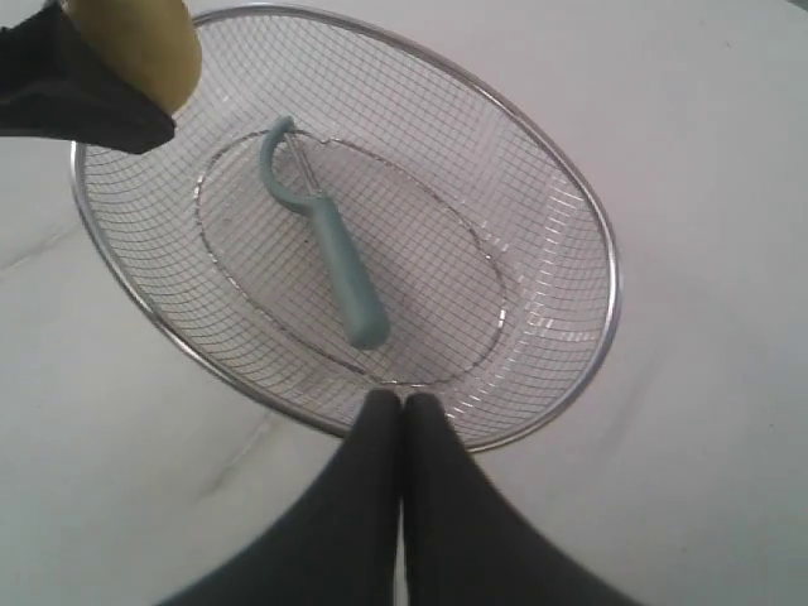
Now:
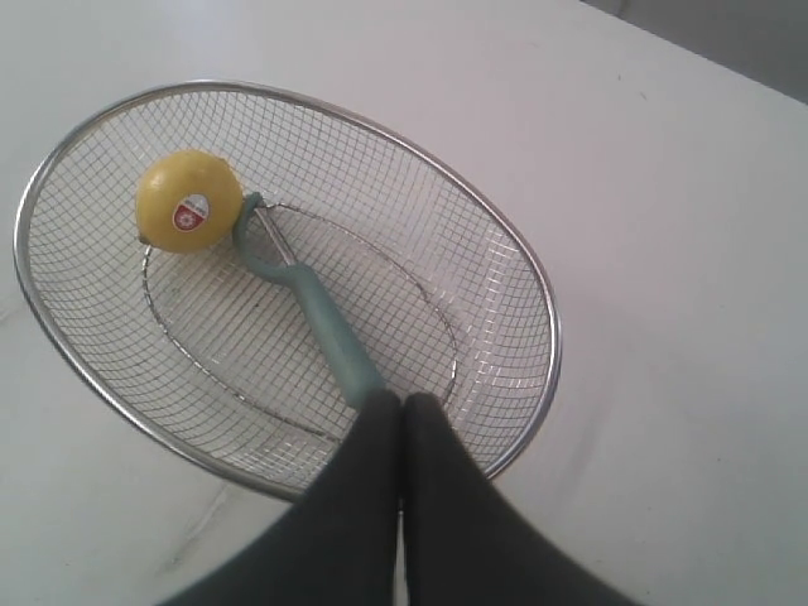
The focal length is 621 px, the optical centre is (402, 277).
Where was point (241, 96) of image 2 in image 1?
[304, 22]
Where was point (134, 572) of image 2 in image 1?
[177, 490]
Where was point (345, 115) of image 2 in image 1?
[411, 46]
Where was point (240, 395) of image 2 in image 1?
[286, 329]
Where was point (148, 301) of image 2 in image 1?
[199, 229]
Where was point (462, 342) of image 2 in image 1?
[513, 292]
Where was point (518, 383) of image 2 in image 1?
[570, 336]
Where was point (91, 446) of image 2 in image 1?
[140, 366]
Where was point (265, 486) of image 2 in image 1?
[309, 418]
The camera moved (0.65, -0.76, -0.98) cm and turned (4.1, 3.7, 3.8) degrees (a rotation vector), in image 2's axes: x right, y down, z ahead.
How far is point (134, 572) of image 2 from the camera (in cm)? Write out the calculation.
Match in image 1: (177, 490)
Lens distortion: small
With the camera's turn undone = (177, 490) rotated by (-4.1, -3.7, -3.8) degrees = (140, 564)
Shift in y = 564 - 572 = -8 px, too small to triangulate
Estimated depth: about 31.6 cm
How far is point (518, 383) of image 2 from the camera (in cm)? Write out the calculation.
Match in image 1: (570, 336)
Lens distortion: small
With the camera's turn undone = (570, 336) rotated by (-4.1, -3.7, -3.8) degrees = (534, 370)
Shift in x = 534 - 518 = 16 px
Pixels from centre = 534 - 402 = 132 px
Depth = (focal length * move right - pixels from centre * move ahead) / shift = (621 * 0.65 - 132 * (-0.98)) / 16 = (403.65 - (-129.36)) / 16 = 533.01 / 16 = 33.3 cm
